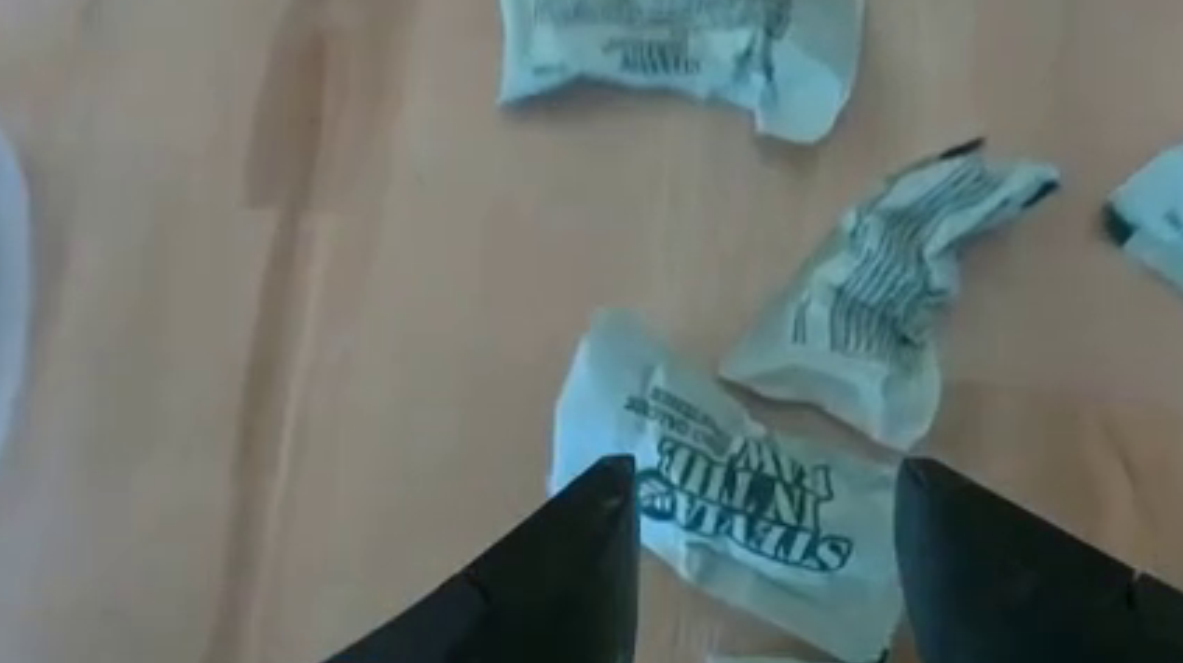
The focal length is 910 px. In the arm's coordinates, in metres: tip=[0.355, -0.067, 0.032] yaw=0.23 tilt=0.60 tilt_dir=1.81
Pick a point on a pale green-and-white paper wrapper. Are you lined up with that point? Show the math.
Pale green-and-white paper wrapper: at (764, 507)
Where the gripper would land if lowered straight down: (759, 507)
Error right in the picture: about 0.001 m
Error up in the picture: about 0.001 m
Picture right, in the arm's axes = (cos(yaw), sin(yaw)) = (cos(0.23), sin(0.23)) = (0.974, 0.228)
Picture up, in the arm's axes = (-sin(yaw), cos(yaw)) = (-0.228, 0.974)
Move = error right * picture right + error up * picture up = 0.001 * (0.974, 0.228) + 0.001 * (-0.228, 0.974) = (0.001, 0.001) m
Goal = tip + move = (0.355, -0.067) + (0.001, 0.001) = (0.356, -0.066) m
Length of the move = sqrt(0.001^2 + 0.001^2) = 0.001 m
Lined up (within 0.02 m)? 0.001 < 0.02, so yes
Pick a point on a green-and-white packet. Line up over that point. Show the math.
Green-and-white packet: at (745, 40)
Where the gripper would land if lowered straight down: (759, 507)
Error right in the picture: about -0.001 m
Error up in the picture: about 0.070 m
Picture right, in the arm's axes = (cos(yaw), sin(yaw)) = (cos(0.23), sin(0.23)) = (0.974, 0.228)
Picture up, in the arm's axes = (-sin(yaw), cos(yaw)) = (-0.228, 0.974)
Move = error right * picture right + error up * picture up = -0.001 * (0.974, 0.228) + 0.070 * (-0.228, 0.974) = (-0.017, 0.068) m
Goal = tip + move = (0.355, -0.067) + (-0.017, 0.068) = (0.338, 0.001) m
Length of the move = sqrt((-0.017)^2 + 0.068^2) = 0.070 m
Already lined up (within 0.02 m)? 0.070 >= 0.02, so no
